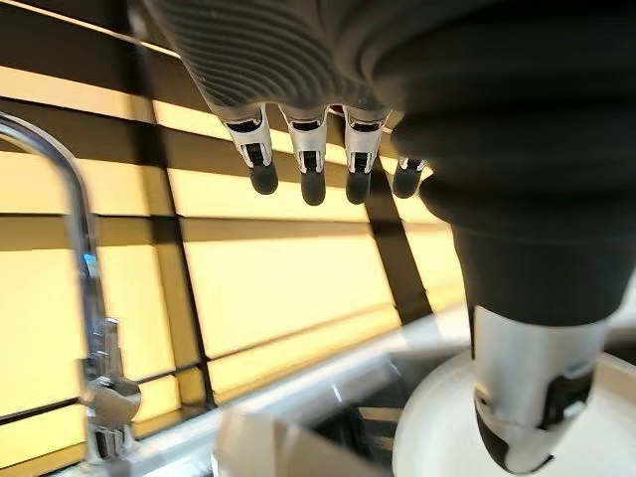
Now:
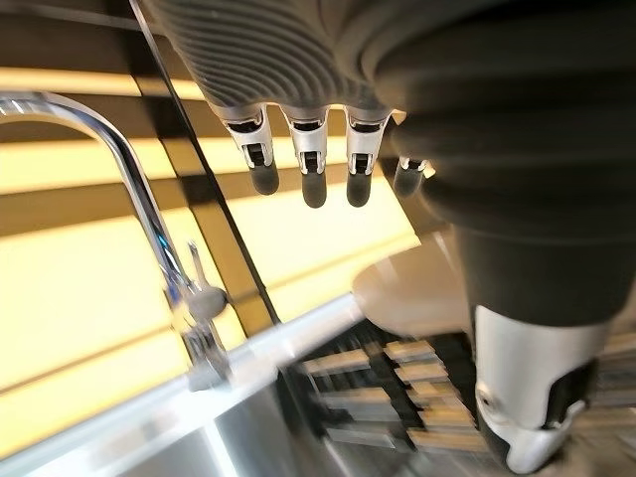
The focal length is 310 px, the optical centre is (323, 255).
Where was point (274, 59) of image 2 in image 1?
on the gripper
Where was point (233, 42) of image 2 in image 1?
on the gripper
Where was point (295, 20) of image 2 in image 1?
on the gripper
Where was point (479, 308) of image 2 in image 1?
on the gripper
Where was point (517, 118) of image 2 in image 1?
on the gripper
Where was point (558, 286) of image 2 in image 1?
on the gripper
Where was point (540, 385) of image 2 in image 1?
on the gripper
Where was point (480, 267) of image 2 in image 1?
on the gripper
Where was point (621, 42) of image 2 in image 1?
on the gripper
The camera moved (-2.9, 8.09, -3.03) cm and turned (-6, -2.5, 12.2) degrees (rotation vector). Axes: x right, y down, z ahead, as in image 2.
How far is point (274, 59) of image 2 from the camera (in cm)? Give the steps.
In image 1: it moves with the camera, so can't triangulate
Estimated depth ≈ 6.8 cm
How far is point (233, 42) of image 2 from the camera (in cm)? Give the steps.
In image 1: it moves with the camera, so can't triangulate
Estimated depth ≈ 6.4 cm
